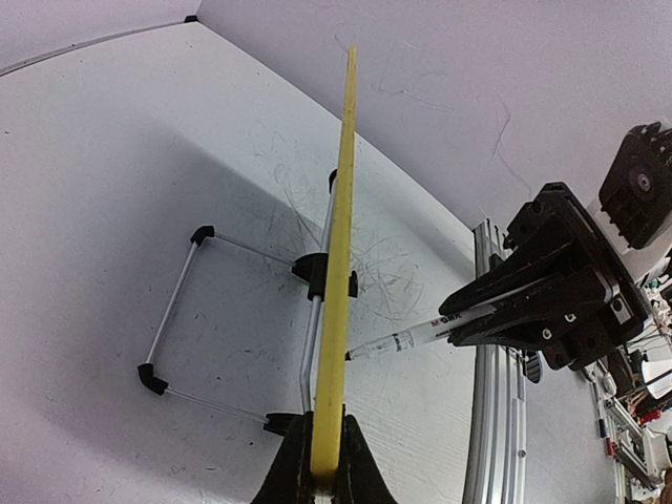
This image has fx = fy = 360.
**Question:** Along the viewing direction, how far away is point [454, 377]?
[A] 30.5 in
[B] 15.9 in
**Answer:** B

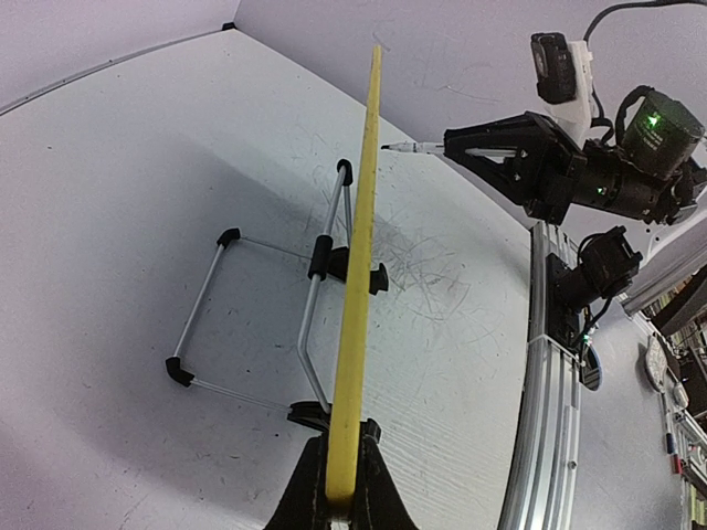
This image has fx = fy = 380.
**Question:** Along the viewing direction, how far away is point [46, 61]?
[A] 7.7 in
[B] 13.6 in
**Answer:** B

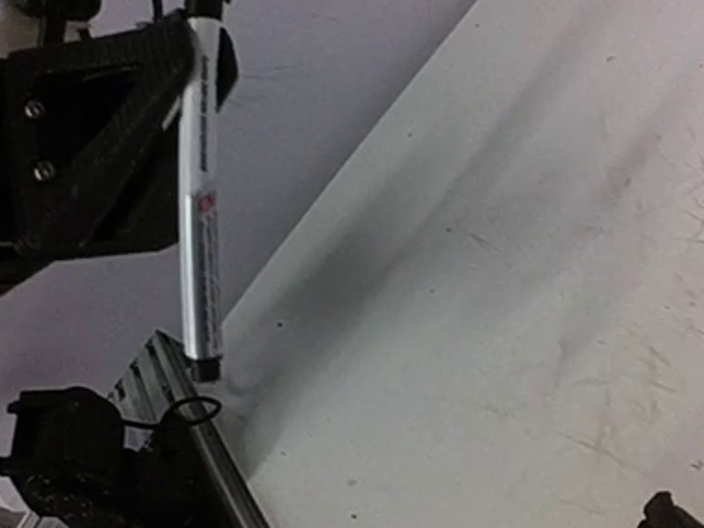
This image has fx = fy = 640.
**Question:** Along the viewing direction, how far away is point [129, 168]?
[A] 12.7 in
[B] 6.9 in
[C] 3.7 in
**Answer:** B

